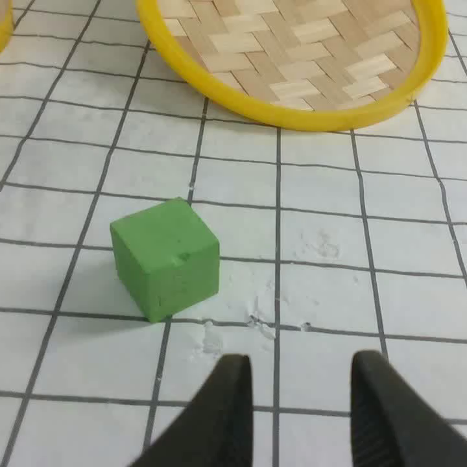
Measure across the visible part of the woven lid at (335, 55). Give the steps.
Actual size ≈ 15.4 cm
Edge pixels: (190, 55), (417, 55)
Apparent size = 417 - 190 = 227 px
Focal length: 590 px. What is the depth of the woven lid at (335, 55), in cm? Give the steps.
Depth = focal length × actual size / apparent size = 590 × 15.4 / 227 = 40.0 cm
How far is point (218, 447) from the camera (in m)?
0.081
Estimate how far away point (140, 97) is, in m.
0.375
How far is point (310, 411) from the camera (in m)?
0.235
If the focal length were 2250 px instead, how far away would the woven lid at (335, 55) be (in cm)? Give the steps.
Depth = focal length × actual size / apparent size = 2250 × 15.4 / 227 = 152.6 cm
